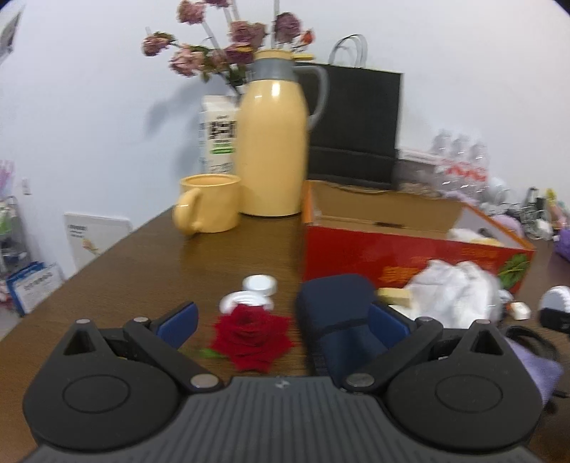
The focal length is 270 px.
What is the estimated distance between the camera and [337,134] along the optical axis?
21.75 inches

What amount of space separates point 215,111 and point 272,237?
0.309 m

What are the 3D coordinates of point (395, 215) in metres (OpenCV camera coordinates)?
(0.210, -0.041, 0.466)

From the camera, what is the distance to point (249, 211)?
47.5 cm

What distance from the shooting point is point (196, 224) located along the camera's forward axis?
15.00 inches

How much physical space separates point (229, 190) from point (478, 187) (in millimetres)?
660

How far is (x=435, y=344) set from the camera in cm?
8.0

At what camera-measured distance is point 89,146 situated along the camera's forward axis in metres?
0.745

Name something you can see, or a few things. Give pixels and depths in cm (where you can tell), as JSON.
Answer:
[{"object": "navy pouch", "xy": [338, 320], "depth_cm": 19.0}, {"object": "held cap", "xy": [554, 299]}, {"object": "red rose", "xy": [251, 337], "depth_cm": 16.9}]

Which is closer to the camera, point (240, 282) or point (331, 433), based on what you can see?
point (331, 433)

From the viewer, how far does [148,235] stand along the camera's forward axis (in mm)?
379

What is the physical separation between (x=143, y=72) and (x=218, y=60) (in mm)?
346

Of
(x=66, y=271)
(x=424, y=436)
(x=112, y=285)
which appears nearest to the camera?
(x=424, y=436)

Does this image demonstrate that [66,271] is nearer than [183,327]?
No

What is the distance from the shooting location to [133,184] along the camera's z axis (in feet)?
2.566

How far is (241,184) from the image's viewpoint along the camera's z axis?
0.465 m

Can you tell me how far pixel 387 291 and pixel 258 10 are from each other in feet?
2.467

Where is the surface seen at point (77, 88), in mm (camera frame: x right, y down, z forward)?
(-782, -565, 658)
